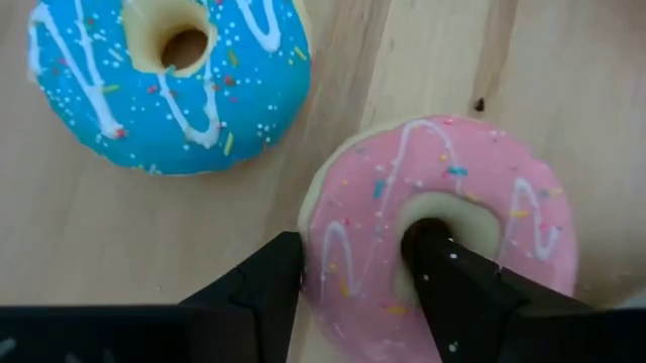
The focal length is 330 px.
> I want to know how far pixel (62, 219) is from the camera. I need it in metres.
0.115 metres.
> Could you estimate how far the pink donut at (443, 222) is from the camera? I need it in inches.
3.8 inches.
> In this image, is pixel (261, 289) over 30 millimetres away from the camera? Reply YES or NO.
YES.
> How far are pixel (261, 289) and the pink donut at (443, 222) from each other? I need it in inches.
2.3 inches.
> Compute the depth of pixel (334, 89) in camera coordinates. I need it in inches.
4.7 inches.
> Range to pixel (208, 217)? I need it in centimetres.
11.6 centimetres.
